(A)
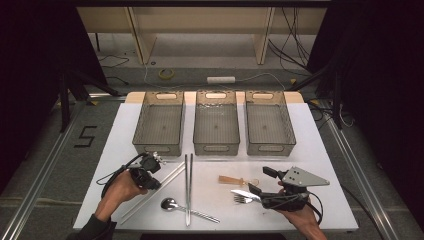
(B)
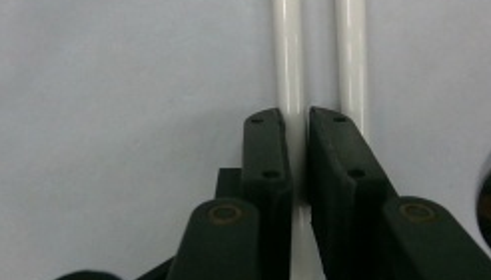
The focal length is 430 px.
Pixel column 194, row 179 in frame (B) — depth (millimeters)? 111 mm
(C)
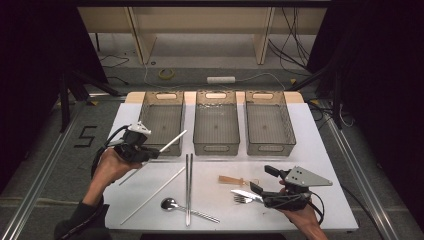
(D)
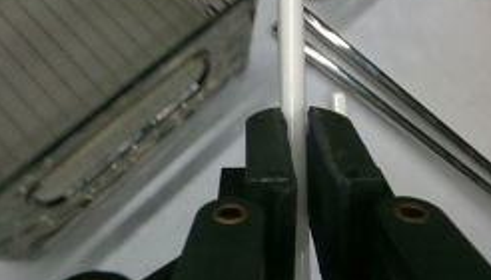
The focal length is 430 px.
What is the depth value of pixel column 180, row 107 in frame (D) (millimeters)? 195 mm
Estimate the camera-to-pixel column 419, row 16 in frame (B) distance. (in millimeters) 107 mm
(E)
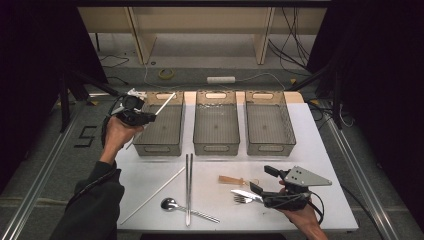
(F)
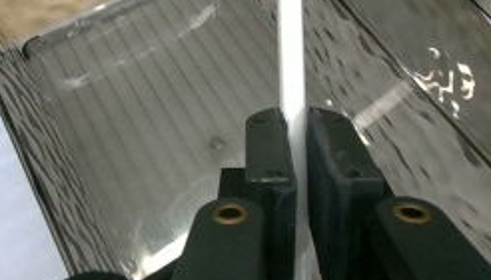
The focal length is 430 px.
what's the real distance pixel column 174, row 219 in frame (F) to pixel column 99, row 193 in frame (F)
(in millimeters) 45 mm
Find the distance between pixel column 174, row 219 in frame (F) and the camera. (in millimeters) 234 mm
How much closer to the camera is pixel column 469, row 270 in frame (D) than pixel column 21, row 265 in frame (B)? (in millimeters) 55 mm
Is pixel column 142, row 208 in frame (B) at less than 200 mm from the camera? yes
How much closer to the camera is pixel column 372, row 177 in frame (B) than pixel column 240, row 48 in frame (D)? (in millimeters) 124 mm
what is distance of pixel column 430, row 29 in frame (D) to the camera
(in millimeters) 241 mm
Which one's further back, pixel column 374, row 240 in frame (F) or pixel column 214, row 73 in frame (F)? pixel column 214, row 73 in frame (F)
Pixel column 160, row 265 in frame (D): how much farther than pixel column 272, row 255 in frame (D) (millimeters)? 124 mm
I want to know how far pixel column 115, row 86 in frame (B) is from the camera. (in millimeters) 108 mm
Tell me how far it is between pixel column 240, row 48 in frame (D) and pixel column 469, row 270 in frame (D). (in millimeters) 155 mm
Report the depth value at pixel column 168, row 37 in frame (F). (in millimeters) 279 mm
